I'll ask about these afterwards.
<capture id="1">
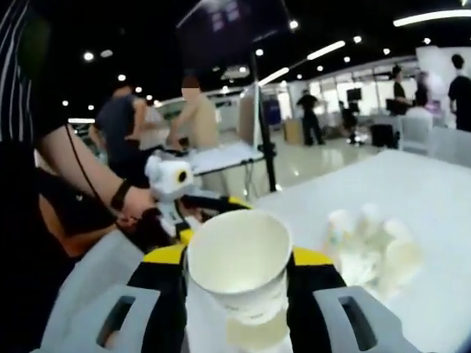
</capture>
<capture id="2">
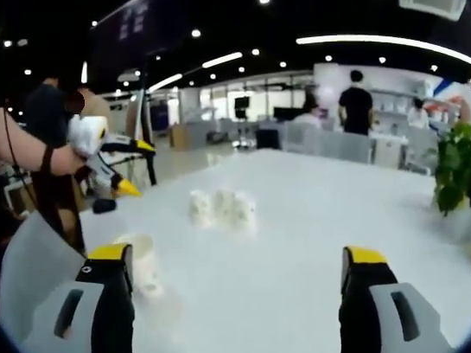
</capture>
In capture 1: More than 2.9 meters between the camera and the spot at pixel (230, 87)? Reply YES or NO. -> YES
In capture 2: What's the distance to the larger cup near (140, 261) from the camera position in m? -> 0.21 meters
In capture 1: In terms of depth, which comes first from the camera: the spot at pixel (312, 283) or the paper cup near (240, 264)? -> the spot at pixel (312, 283)
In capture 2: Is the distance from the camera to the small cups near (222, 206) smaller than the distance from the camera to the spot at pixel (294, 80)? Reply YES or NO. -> YES
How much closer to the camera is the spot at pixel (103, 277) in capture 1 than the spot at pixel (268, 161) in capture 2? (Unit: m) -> 0.86 meters
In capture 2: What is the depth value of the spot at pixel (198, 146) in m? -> 5.55 meters
